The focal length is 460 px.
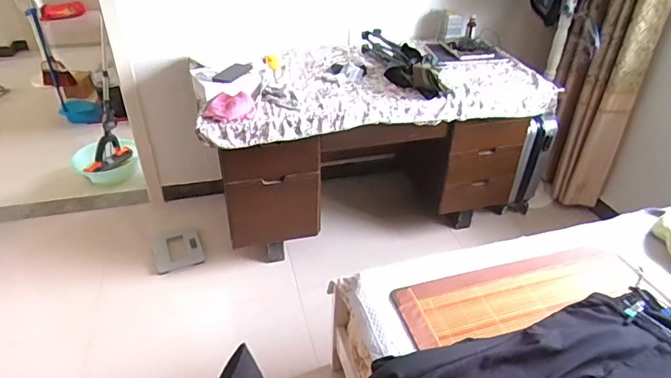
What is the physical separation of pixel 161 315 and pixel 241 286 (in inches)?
15.51

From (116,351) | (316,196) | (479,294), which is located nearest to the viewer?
(479,294)

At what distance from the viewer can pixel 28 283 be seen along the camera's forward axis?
2.364m

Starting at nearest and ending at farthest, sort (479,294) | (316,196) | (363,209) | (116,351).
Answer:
1. (479,294)
2. (316,196)
3. (116,351)
4. (363,209)

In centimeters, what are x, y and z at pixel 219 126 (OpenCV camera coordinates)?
(-38.2, -20.5, 151.1)

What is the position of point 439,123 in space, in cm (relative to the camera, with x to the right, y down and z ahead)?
(39.9, -25.1, 175.3)

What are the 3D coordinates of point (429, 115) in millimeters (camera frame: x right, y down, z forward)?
(350, -275, 1704)

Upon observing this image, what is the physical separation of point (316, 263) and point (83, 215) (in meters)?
1.347

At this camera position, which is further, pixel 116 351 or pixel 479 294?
pixel 116 351

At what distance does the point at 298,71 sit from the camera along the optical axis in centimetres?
189.5

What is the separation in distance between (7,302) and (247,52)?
1.732 m

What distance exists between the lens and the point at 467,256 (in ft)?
4.761

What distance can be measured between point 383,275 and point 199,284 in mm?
1146

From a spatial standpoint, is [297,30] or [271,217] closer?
[271,217]

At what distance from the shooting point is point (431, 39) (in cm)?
221.5

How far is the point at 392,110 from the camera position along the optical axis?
1643 millimetres

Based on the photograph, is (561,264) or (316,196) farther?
(316,196)

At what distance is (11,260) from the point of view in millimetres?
2306

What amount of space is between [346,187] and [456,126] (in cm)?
71.9

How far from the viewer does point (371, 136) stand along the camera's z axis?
1786 mm

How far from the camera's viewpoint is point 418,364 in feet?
3.345

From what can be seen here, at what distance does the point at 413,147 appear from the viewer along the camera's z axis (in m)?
2.013

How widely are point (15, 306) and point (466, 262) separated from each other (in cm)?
224.4
